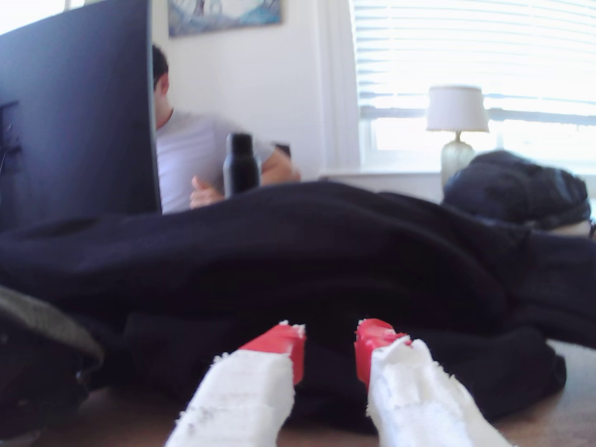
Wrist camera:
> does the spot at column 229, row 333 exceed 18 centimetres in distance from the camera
Yes.
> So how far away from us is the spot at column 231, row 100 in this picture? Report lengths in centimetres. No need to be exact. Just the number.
210
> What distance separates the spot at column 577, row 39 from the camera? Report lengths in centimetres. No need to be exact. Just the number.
192
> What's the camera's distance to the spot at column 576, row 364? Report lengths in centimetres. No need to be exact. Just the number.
46
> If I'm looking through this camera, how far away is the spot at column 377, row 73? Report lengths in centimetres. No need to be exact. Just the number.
207
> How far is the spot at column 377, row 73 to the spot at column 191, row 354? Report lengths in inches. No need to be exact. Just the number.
74
